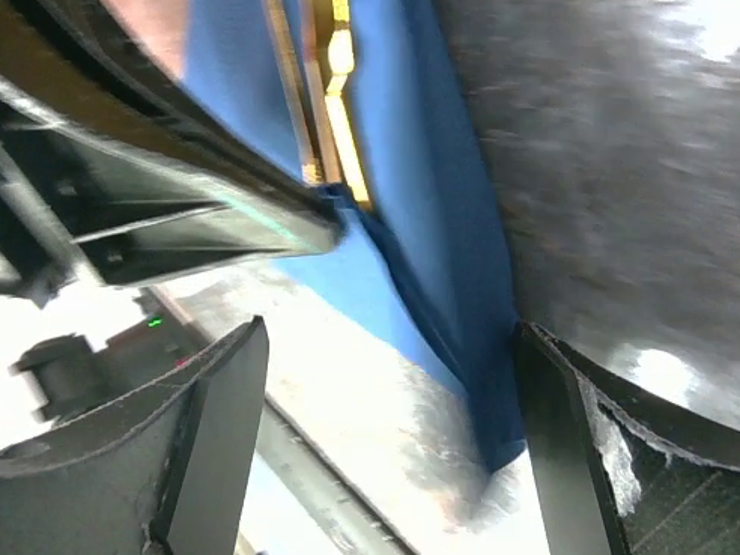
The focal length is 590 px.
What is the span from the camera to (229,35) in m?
0.218

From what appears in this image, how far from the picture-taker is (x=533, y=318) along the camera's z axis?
15.7 cm

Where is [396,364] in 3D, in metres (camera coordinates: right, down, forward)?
(0.011, 0.035, 0.238)

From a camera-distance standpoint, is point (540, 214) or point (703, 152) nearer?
point (703, 152)

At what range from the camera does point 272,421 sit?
46.1cm

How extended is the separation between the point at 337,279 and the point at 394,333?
3.1 centimetres

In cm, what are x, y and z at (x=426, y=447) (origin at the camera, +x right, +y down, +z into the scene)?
(2.4, 7.2, 25.3)

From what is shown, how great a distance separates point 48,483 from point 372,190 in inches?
5.32

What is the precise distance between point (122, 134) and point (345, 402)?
0.615 feet

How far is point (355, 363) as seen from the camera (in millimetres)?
272

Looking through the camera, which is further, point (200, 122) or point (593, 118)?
point (200, 122)

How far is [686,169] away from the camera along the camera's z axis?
102mm

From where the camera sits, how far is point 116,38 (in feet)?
0.566

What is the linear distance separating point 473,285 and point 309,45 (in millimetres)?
85

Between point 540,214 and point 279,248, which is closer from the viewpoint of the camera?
point 540,214

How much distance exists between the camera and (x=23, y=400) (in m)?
0.489

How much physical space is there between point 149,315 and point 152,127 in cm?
45.5

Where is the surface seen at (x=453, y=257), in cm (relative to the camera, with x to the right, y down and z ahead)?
(2.3, -0.5, 16.0)

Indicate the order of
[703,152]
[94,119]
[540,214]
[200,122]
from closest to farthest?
[703,152] < [540,214] < [94,119] < [200,122]

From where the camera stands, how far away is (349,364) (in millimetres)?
280

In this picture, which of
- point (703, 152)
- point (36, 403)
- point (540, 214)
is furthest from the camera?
point (36, 403)

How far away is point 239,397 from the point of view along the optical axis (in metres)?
0.124

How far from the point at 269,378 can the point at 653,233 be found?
33.0 cm
